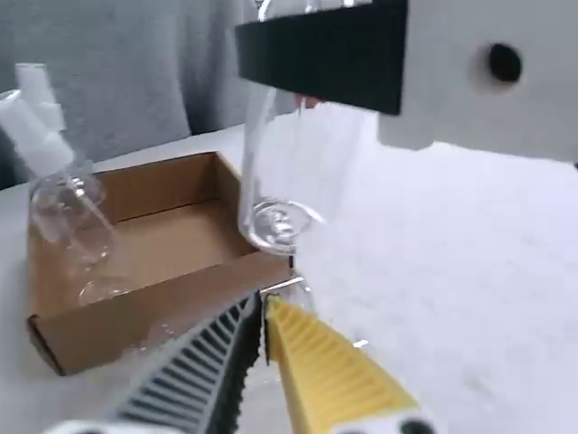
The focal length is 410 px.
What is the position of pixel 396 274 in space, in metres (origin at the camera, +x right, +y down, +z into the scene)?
(0.081, 0.042, 0.310)

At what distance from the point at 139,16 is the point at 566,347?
43.5cm

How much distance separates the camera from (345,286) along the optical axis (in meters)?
0.300

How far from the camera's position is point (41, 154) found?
213mm

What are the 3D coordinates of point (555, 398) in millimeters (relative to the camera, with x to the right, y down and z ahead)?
(150, 101, 229)

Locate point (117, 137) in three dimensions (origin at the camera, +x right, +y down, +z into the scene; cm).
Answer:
(-18.3, -8.6, 43.4)

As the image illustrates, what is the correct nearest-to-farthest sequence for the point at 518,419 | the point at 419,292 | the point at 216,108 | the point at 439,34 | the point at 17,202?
1. the point at 439,34
2. the point at 518,419
3. the point at 419,292
4. the point at 17,202
5. the point at 216,108

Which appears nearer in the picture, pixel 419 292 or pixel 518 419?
pixel 518 419

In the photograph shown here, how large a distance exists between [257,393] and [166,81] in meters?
0.336

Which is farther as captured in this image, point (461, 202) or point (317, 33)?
point (461, 202)

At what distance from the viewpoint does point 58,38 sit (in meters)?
0.351

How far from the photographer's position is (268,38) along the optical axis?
105mm

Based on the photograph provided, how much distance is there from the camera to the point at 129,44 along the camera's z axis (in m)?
0.390

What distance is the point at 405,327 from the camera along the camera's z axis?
0.886 ft

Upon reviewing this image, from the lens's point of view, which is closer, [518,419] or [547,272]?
[518,419]

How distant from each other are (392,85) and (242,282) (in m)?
0.217

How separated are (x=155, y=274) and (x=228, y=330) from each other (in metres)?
0.216

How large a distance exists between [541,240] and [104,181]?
36.7 centimetres

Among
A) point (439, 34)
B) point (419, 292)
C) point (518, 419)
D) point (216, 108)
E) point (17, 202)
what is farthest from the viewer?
point (216, 108)

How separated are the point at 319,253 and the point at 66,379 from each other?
19.1cm

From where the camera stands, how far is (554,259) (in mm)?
318

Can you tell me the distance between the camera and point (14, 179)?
1.333 feet

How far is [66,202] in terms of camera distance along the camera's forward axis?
0.775 feet
